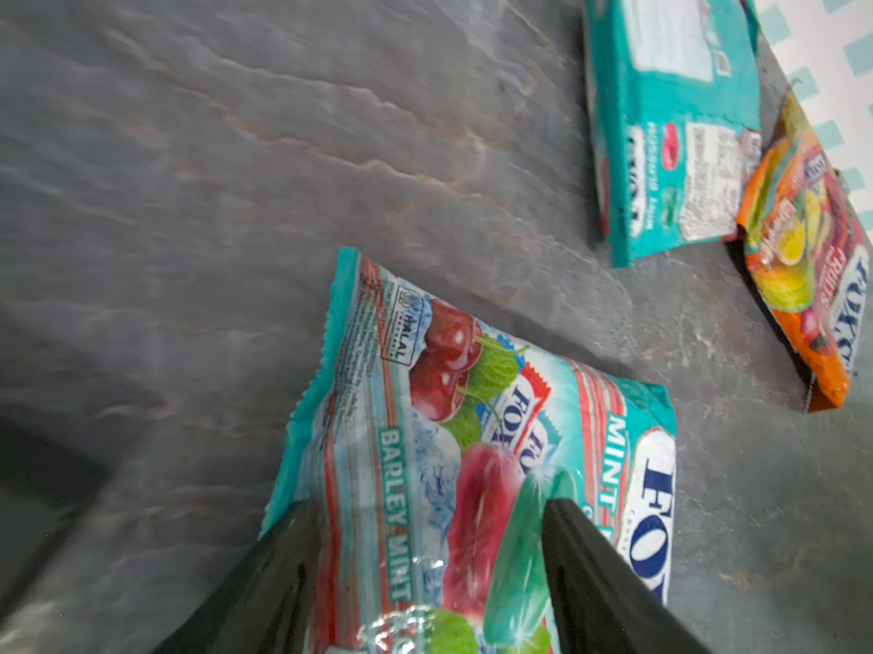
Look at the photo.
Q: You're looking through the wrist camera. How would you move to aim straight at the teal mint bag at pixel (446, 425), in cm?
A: 0.6 cm right, 1.7 cm up
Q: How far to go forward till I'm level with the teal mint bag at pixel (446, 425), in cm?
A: roughly 1.6 cm
